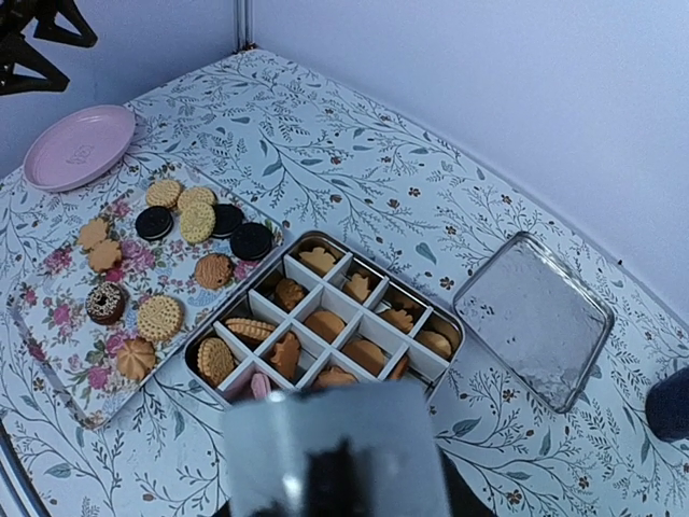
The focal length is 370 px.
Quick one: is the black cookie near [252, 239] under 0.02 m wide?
Nope.
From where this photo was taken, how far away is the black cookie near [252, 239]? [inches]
Around 15.3 in.
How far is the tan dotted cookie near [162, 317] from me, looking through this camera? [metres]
Around 0.322 m.
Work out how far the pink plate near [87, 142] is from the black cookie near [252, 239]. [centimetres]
Around 35.9 cm.
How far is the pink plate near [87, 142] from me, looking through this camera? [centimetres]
Around 46.6 cm.
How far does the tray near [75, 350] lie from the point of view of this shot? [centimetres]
Around 29.5 cm.
